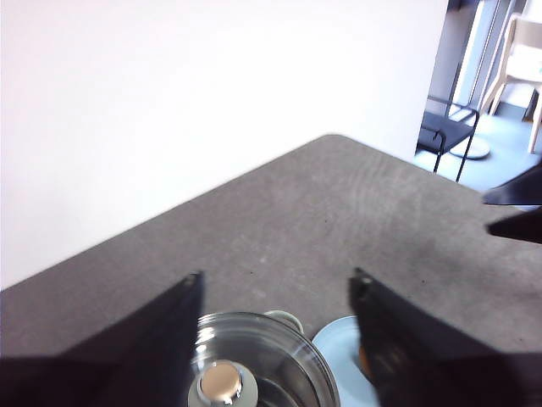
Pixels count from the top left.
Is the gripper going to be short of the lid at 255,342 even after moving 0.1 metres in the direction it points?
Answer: yes
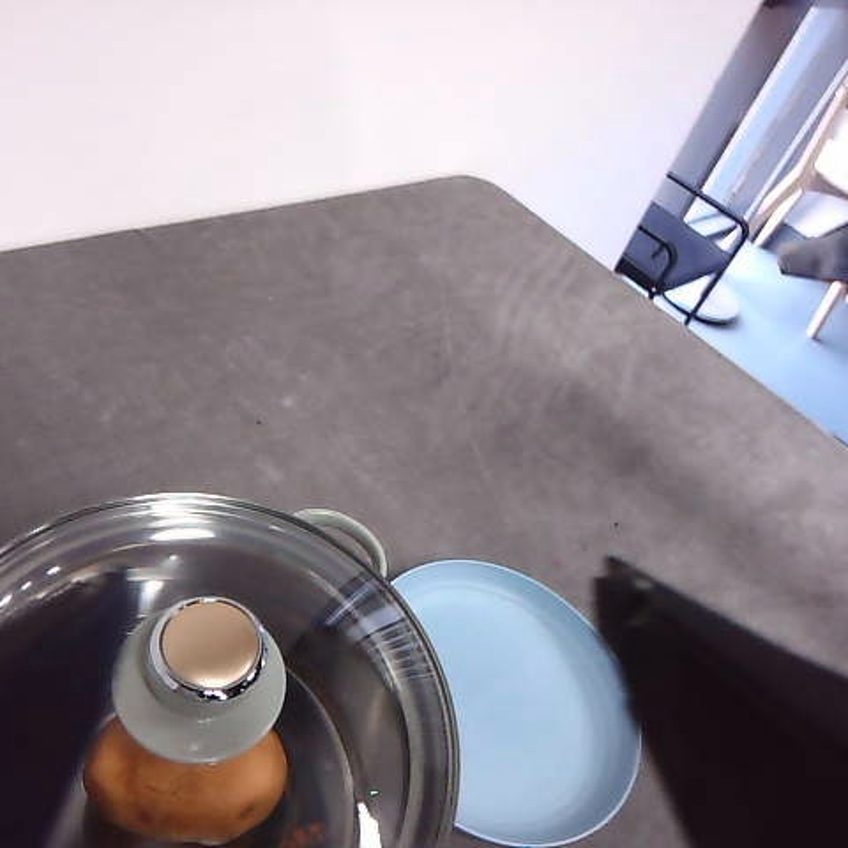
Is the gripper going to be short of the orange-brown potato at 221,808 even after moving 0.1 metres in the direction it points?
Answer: yes
